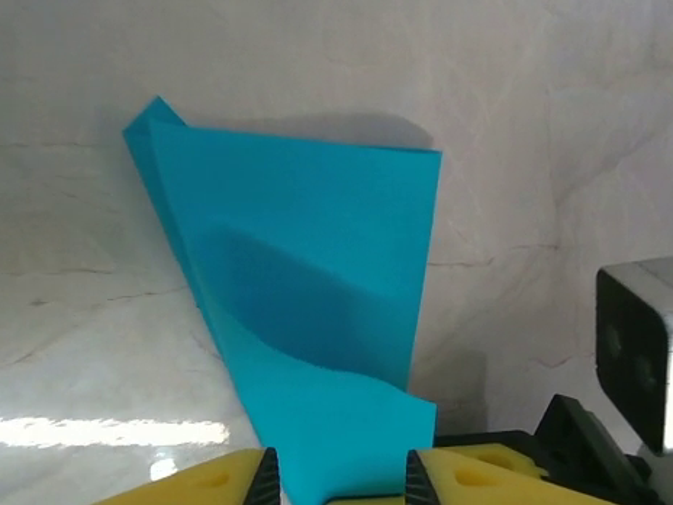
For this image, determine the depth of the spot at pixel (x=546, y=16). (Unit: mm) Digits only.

178

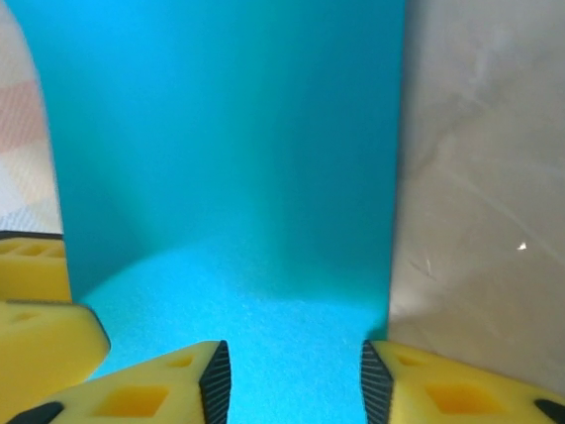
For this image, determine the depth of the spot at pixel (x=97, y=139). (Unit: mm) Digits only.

100

